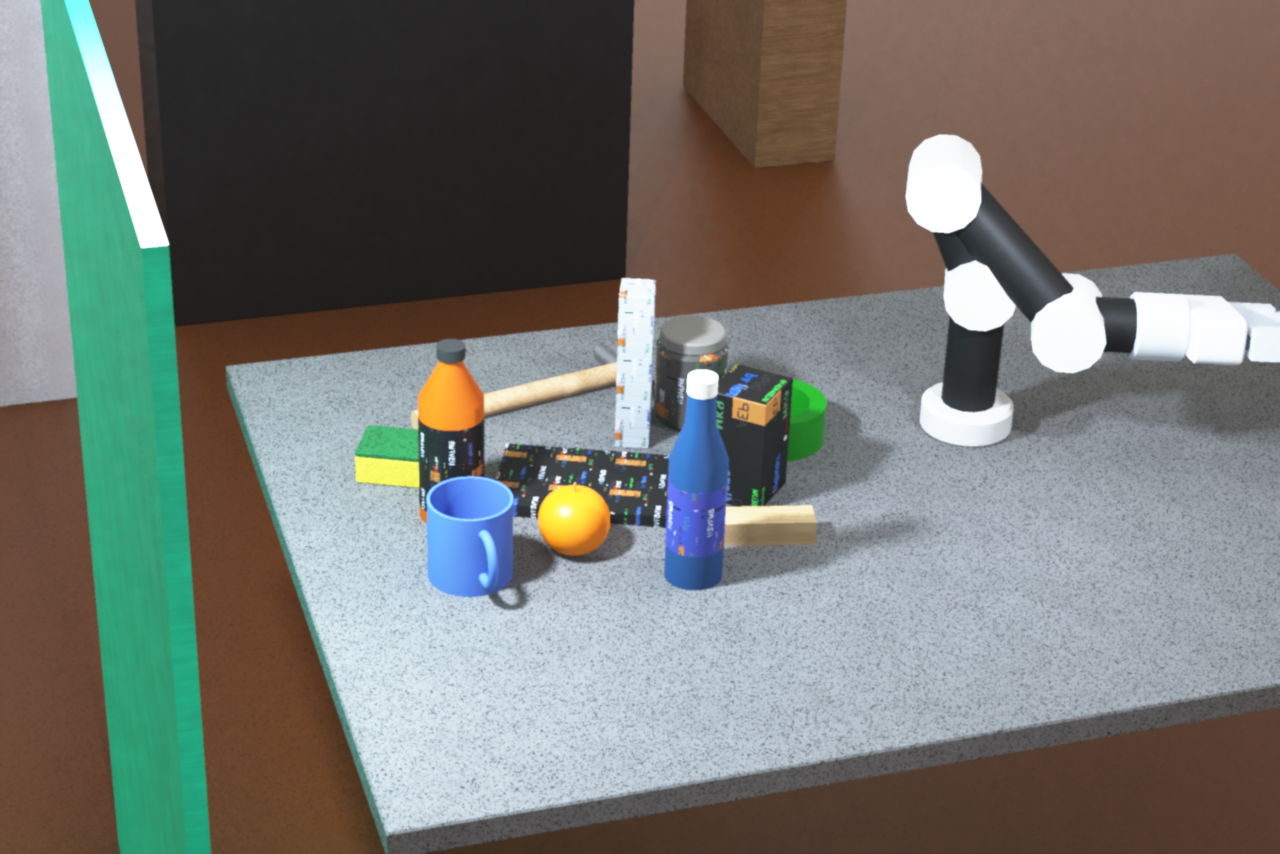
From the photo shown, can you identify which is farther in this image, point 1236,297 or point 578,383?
point 1236,297

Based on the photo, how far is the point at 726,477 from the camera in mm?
2431

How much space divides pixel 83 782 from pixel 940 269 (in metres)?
2.165

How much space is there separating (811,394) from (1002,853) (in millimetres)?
800

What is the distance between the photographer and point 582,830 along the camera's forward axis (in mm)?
3211

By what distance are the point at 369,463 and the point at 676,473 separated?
390 mm

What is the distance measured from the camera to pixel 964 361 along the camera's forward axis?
2723 millimetres

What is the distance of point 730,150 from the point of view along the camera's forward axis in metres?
5.268

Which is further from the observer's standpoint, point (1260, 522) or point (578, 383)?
point (578, 383)

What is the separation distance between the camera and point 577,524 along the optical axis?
248.3 cm

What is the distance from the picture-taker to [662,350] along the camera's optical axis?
2.731m

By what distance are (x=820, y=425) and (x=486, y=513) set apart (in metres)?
0.433

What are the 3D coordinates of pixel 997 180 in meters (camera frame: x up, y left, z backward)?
(0.526, -0.763, -5.169)

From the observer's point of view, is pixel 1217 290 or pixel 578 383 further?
pixel 1217 290

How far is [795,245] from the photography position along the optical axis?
15.905ft

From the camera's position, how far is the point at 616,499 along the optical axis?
2.600 metres

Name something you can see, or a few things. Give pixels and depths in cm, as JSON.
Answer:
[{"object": "book", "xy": [595, 470], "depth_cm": 265.2}, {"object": "block", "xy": [770, 526], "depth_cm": 254.3}]

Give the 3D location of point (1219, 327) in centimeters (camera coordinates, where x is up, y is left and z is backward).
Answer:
(10.7, -62.4, -261.0)
